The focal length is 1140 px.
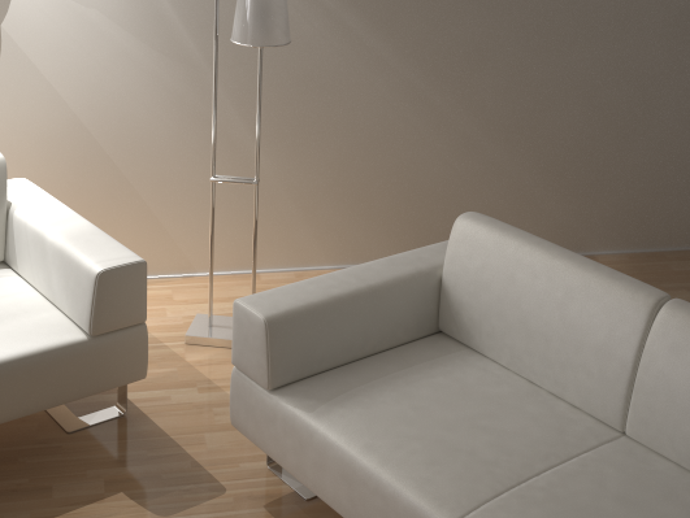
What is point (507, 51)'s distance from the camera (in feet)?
15.3

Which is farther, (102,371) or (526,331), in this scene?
(102,371)

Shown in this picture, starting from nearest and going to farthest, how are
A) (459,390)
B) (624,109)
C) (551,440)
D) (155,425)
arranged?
1. (551,440)
2. (459,390)
3. (155,425)
4. (624,109)

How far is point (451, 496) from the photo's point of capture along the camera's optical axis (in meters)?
2.74

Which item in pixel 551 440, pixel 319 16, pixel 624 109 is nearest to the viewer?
pixel 551 440

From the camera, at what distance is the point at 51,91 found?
430cm

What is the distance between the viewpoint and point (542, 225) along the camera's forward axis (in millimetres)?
5022

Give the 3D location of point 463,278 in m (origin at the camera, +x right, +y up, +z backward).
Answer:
(0.34, -0.05, -3.38)

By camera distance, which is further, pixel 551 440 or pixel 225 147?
pixel 225 147

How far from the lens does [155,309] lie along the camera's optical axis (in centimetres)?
443

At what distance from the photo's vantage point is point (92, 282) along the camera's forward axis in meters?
3.34

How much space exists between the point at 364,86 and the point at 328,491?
2.03 meters

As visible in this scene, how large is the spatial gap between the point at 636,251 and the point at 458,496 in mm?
2715

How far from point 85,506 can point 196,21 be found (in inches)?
74.0

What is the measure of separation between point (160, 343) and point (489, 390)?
146cm

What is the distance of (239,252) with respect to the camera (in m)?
4.74

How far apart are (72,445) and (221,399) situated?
0.51 metres

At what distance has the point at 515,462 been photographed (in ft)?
9.36

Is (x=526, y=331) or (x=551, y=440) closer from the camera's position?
(x=551, y=440)

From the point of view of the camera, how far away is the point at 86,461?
3497 millimetres

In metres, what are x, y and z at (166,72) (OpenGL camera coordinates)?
(-0.69, 0.72, -4.37)

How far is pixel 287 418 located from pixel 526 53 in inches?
87.7

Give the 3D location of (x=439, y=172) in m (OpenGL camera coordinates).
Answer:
(0.40, 0.37, -4.81)
